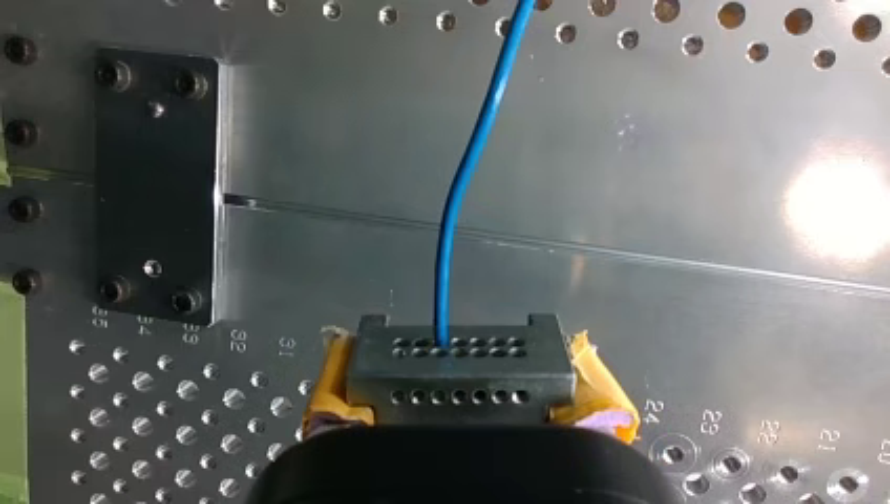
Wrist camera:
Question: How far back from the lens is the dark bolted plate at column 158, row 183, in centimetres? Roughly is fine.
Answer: 24 cm, roughly.

